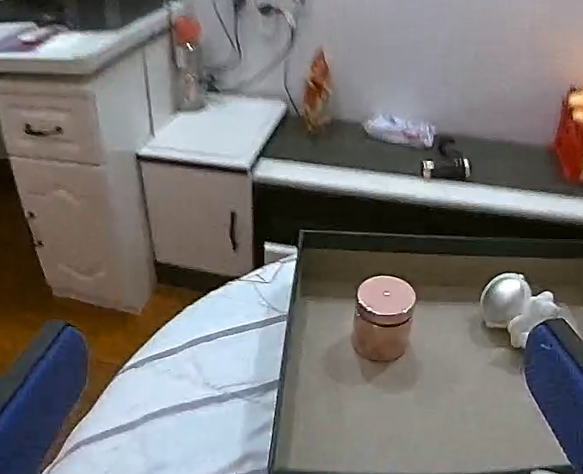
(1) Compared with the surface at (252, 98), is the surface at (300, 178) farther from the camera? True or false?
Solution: False.
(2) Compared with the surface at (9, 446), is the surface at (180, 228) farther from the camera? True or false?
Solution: True.
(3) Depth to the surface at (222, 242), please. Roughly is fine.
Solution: The depth is 5 feet.
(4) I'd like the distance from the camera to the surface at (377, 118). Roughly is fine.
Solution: 5 feet, roughly.
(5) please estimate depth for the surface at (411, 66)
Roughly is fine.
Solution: Its depth is about 5 feet.
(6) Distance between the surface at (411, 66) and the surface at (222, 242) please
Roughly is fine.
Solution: approx 2 feet
